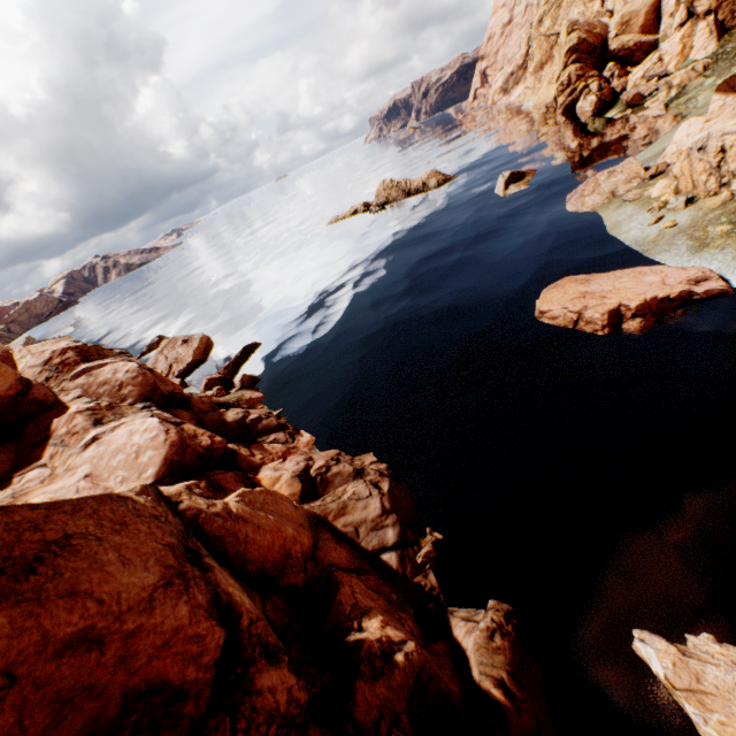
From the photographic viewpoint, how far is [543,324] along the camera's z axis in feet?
44.7

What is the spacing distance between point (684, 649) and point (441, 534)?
176 inches

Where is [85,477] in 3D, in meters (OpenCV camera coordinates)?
(-6.41, 2.49, 8.36)

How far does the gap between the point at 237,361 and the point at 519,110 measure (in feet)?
228

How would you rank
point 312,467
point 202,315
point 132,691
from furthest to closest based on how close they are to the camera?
1. point 202,315
2. point 312,467
3. point 132,691

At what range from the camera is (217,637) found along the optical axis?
373 centimetres

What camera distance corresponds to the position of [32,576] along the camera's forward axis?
131 inches

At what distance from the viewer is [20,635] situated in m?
2.95

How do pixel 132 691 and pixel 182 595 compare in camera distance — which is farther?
pixel 182 595

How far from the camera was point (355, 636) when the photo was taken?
5.19 m

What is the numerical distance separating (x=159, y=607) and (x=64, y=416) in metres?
8.65

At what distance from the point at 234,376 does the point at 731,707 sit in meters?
20.9

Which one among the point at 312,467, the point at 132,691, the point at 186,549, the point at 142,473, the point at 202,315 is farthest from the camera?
the point at 202,315

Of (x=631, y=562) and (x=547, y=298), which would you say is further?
(x=547, y=298)

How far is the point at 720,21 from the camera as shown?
2962cm

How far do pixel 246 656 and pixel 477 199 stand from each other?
108ft

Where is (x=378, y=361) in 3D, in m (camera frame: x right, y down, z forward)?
(0.48, -0.28, 16.25)

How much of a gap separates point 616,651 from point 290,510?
624 cm

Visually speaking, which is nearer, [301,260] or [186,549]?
[186,549]

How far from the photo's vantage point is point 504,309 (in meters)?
15.5

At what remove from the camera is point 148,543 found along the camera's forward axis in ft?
13.6

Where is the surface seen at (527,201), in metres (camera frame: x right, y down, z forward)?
(10.87, -11.34, 25.11)

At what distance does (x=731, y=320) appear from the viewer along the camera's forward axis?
10383 millimetres
